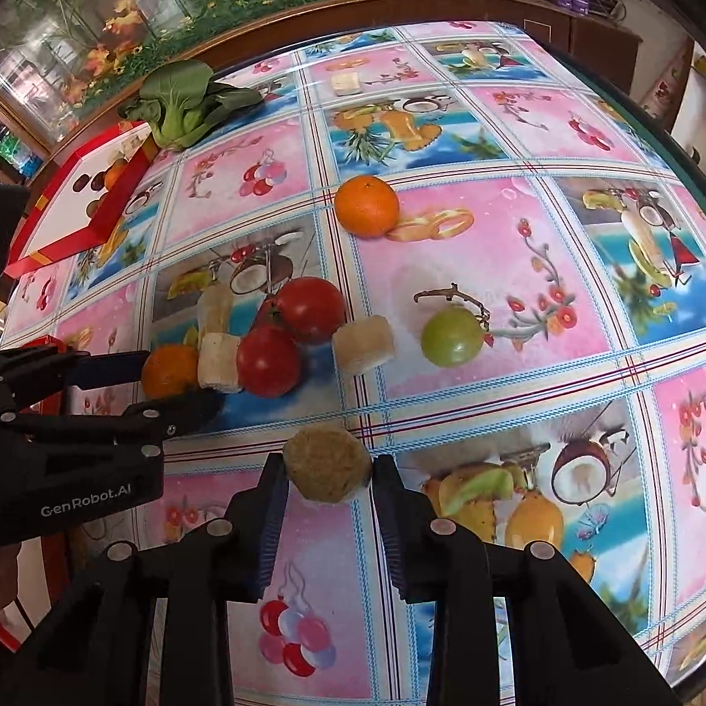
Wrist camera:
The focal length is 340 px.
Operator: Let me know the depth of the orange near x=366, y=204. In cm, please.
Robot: 15.9 cm.
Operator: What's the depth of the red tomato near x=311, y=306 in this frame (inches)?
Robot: 5.7 in.
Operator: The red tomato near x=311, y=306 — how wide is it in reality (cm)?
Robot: 2.9 cm.
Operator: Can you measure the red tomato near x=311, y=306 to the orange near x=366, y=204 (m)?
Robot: 0.066 m.
